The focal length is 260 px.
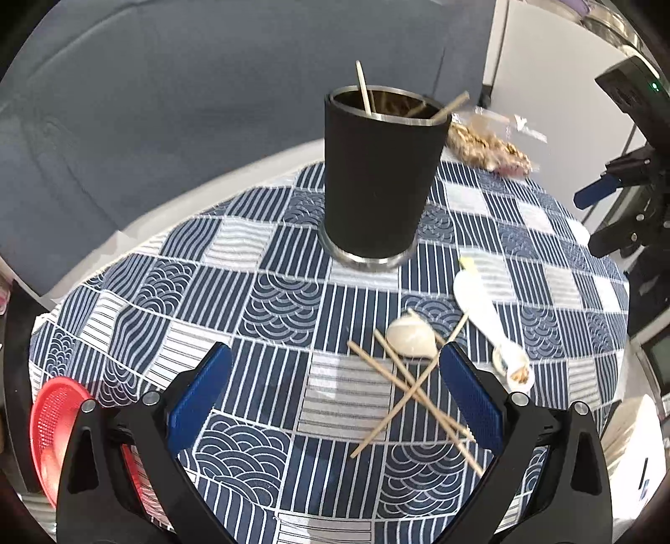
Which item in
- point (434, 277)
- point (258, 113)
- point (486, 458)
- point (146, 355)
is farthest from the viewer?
point (258, 113)

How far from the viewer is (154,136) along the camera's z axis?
247mm

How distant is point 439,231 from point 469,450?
25.8cm

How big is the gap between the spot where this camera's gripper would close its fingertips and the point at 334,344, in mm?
99

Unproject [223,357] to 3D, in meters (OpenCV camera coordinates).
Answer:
(-0.047, 0.036, 0.099)

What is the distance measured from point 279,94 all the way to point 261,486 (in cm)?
46.9

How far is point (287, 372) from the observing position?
0.686 feet

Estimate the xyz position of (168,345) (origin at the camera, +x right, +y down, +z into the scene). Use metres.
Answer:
(-0.166, 0.073, 0.213)

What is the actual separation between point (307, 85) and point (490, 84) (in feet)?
2.136

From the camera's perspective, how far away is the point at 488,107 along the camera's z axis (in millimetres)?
595

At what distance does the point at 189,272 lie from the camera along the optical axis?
26.5 cm

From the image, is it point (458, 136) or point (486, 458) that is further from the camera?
point (458, 136)

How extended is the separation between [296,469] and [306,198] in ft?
1.033

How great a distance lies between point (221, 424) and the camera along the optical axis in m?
0.176

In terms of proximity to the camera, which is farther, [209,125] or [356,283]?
[209,125]

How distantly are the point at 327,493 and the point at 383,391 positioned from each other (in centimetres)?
10.2

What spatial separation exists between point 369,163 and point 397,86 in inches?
15.32

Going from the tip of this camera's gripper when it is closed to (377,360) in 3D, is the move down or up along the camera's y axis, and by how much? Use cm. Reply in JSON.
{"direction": "down", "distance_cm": 4.3}

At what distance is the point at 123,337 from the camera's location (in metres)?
0.208

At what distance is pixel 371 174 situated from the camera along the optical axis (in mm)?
186

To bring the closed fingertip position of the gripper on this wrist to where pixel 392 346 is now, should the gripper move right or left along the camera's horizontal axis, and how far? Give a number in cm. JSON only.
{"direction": "right", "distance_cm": 5.3}

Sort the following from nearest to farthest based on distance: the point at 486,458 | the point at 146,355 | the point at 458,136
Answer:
the point at 486,458, the point at 146,355, the point at 458,136

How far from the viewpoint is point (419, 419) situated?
0.607ft

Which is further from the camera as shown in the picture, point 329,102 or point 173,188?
point 173,188

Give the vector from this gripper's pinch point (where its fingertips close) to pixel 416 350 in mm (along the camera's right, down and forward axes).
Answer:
(73, 34, 82)

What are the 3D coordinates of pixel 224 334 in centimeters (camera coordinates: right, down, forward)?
(-10.4, 5.9, 22.6)

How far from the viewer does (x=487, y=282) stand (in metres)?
0.267
